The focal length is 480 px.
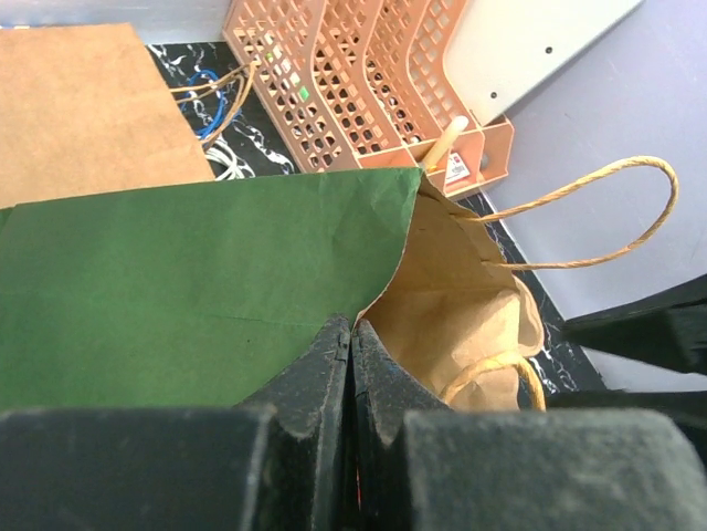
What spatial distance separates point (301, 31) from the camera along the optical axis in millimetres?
523

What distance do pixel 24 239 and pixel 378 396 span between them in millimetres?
251

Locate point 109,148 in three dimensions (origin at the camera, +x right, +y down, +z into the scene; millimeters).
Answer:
(-212, -102, 417)

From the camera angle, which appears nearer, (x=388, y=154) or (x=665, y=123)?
(x=388, y=154)

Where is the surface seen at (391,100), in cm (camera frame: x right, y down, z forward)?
(5.6, -23.9, 69.2)

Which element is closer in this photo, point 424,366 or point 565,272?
point 424,366

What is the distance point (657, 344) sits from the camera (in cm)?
23.1

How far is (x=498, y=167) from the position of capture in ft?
2.43

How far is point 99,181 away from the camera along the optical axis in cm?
39.8

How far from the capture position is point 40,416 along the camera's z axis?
3.3 cm

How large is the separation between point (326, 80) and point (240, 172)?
7.59 inches

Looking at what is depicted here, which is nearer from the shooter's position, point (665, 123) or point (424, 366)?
point (424, 366)

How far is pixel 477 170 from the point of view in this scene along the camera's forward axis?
0.69 m

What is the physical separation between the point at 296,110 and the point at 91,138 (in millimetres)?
229

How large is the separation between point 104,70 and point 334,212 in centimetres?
39.9

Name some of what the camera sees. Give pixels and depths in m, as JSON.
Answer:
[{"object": "bag", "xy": [173, 282], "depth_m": 0.194}]

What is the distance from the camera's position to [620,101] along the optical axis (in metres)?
0.62

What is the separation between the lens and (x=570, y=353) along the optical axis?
707mm
